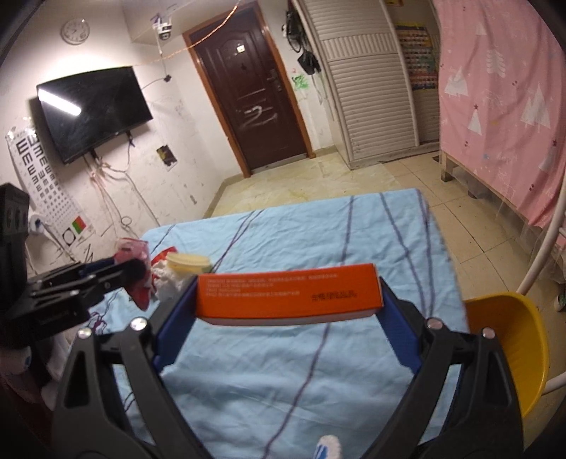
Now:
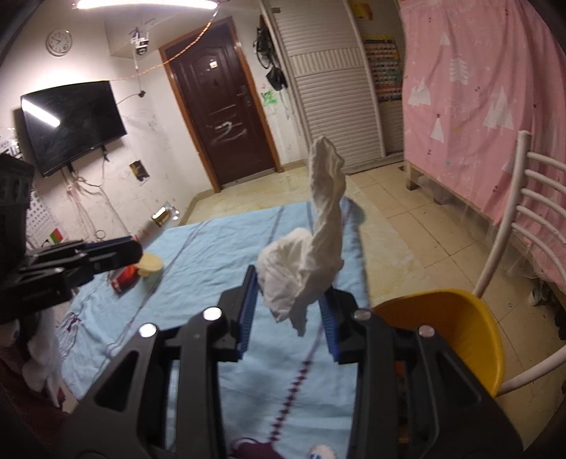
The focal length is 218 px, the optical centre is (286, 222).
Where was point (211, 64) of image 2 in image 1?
[239, 48]
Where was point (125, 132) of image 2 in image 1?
[150, 117]
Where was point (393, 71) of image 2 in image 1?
[426, 58]
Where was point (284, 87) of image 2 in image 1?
[316, 71]
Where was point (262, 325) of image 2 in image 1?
[357, 344]
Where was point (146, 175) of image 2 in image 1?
[173, 160]
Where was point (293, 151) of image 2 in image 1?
[325, 136]
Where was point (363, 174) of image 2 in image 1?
[397, 163]
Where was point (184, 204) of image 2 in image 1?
[213, 190]
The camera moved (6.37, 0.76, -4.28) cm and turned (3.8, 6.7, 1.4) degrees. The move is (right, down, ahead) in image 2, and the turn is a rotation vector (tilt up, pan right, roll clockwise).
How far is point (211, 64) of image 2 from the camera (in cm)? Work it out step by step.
Same point in image 1: (239, 48)
Lens distortion: too large to triangulate
Estimated depth ≈ 190.1 cm
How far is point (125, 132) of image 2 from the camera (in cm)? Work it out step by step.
Same point in image 1: (150, 117)
Lens distortion: too large to triangulate
Estimated depth ≈ 133.4 cm
